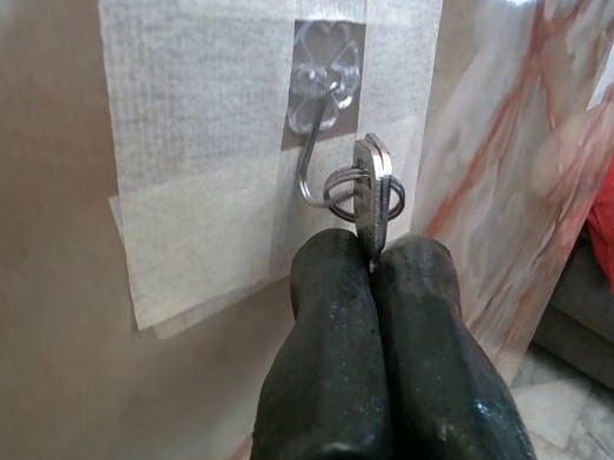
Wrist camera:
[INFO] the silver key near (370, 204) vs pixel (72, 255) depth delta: 1in
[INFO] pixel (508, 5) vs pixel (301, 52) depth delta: 2in
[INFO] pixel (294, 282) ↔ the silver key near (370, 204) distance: 1in
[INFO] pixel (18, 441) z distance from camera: 3in
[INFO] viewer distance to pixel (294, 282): 4in
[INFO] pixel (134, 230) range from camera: 3in
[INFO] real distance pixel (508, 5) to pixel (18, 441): 6in
